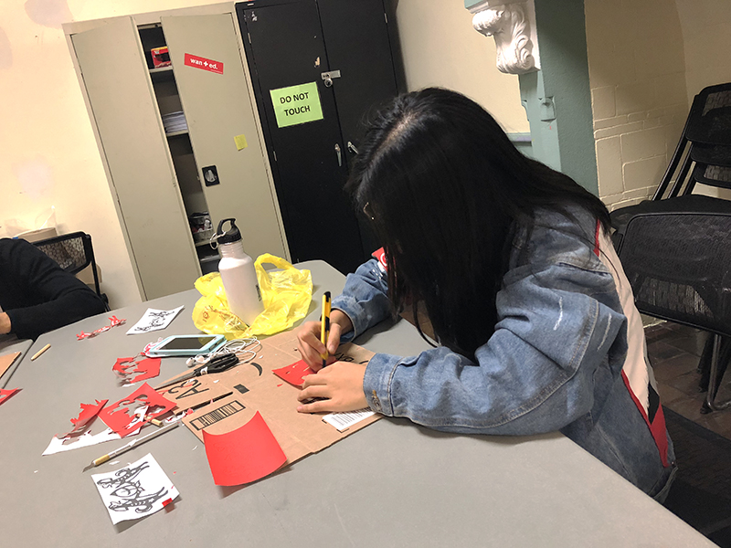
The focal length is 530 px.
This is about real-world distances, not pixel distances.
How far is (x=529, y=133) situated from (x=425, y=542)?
204 cm

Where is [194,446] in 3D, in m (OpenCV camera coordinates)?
(-0.25, 0.25, 0.77)

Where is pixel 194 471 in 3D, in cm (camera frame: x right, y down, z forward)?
(-23, 27, 71)

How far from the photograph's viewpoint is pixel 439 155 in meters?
0.67

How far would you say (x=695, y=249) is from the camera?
1007mm

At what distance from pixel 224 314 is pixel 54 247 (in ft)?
6.37

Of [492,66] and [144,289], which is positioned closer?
[492,66]

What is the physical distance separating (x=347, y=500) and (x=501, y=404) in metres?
0.22

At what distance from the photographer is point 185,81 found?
3.02 m

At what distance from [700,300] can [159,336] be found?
1.20 meters

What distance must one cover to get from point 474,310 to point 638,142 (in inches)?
66.4

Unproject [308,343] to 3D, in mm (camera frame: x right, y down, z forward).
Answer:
(-100, 122, 925)

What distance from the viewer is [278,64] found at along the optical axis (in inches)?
123

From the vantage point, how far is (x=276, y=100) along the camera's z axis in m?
3.16

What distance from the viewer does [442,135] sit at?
2.23ft

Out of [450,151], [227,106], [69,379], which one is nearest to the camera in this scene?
[450,151]

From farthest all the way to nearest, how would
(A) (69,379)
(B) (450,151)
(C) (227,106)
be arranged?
(C) (227,106), (A) (69,379), (B) (450,151)

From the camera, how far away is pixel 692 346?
2.09m

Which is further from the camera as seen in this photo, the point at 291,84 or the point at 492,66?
the point at 291,84

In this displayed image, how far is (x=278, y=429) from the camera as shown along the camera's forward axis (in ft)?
2.49

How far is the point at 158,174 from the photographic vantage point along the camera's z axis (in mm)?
3135

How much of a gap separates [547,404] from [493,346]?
0.31 feet
